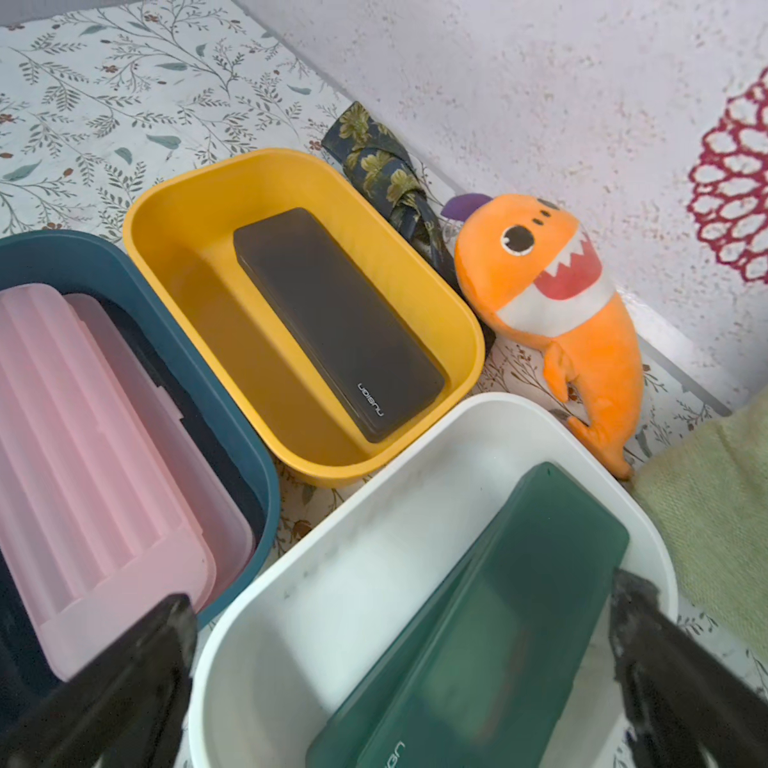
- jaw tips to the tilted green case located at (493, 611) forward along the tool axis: 0.09 meters
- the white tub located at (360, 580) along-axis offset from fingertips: 0.13 meters
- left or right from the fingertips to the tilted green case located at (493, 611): right
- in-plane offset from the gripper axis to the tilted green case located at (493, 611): right: 0.05 meters, then down: 0.12 meters
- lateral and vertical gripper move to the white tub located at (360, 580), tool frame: left: 0.03 meters, then down: 0.14 meters
